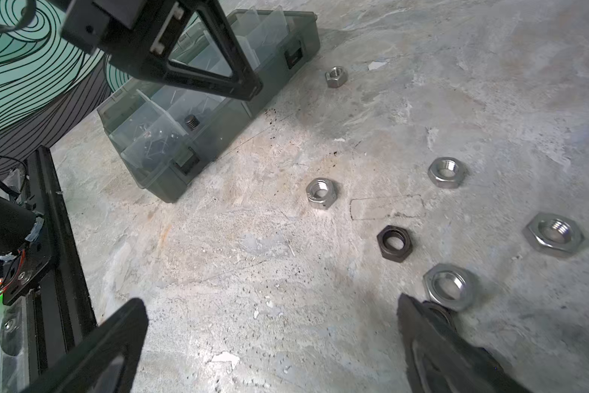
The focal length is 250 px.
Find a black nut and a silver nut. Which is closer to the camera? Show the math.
Black nut: at (392, 254), depth ~ 17.3 cm
Silver nut: at (553, 233), depth ~ 15.0 cm
Compare the depths: 15.0 < 17.3
Answer: silver nut
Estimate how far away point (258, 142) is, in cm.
30.8
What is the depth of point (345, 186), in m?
0.230
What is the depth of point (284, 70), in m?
0.338
